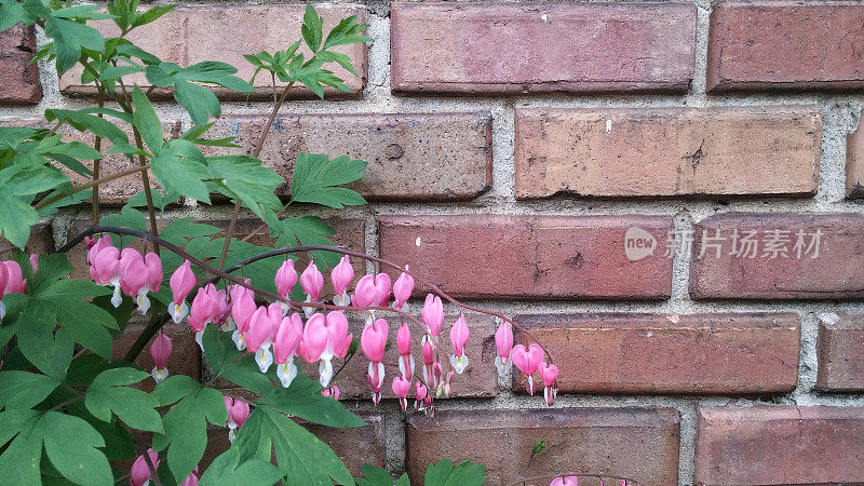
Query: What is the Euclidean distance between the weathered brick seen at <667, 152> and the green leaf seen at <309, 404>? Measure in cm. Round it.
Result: 29 centimetres
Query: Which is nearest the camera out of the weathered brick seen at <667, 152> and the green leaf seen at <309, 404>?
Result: the green leaf
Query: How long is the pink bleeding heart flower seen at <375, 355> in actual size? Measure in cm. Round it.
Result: 4 centimetres
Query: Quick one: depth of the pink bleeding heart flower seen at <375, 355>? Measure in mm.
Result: 354 millimetres
